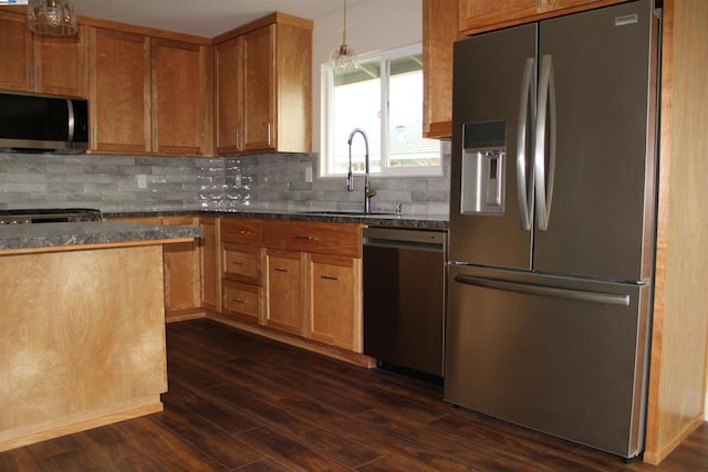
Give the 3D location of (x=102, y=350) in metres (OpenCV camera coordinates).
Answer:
(-1.11, 0.51, 2.62)

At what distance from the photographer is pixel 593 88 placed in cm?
231

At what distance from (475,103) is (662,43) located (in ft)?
2.52

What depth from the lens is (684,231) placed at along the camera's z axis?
94.7 inches

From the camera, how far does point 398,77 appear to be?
4027 millimetres

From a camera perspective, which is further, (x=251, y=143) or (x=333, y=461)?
(x=251, y=143)

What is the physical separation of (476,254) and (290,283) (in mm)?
1605

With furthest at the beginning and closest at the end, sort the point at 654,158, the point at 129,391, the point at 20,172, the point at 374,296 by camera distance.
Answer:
the point at 20,172 → the point at 374,296 → the point at 129,391 → the point at 654,158

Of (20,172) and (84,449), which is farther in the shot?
(20,172)

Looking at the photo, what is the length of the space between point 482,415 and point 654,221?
1.17 meters

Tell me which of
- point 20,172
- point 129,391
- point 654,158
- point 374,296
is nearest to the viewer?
point 654,158

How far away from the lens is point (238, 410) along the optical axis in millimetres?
2861

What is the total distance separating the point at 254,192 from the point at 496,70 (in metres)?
3.21

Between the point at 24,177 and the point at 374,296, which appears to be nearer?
the point at 374,296

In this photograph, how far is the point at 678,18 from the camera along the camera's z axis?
226 cm

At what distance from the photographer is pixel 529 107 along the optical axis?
8.11 feet

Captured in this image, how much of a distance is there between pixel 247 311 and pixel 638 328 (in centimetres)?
285

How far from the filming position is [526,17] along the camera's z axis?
2.62m

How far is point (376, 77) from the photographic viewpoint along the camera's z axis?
166 inches

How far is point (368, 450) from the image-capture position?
2.42m

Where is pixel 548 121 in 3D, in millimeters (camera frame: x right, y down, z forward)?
(789, -467, 2416)

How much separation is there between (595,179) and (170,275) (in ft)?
11.3

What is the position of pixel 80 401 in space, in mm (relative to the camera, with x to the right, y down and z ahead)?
(-1187, 719, 2578)
